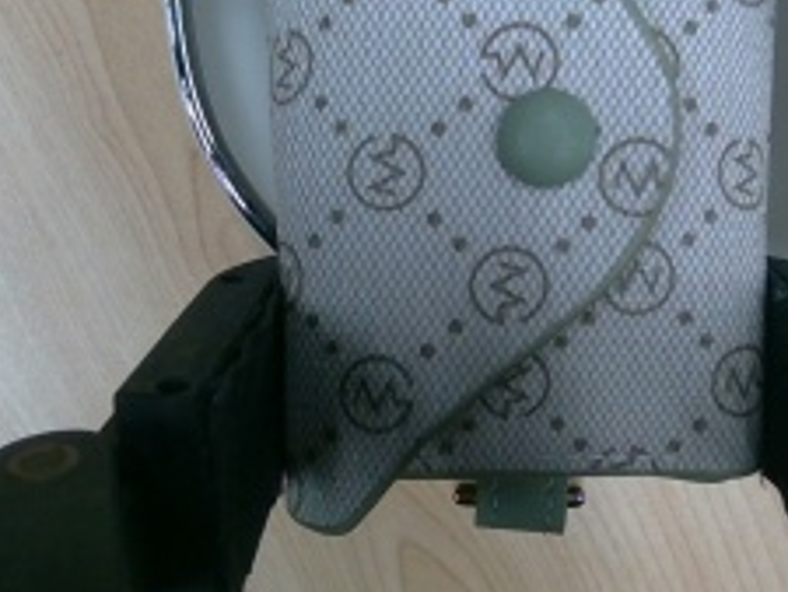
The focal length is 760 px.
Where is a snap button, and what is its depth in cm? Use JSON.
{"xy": [548, 134], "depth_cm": 8.0}
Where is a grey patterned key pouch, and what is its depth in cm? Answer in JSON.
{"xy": [502, 173], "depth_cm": 8.1}
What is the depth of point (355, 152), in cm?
8.2
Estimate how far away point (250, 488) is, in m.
0.078
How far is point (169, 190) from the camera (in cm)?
19.7
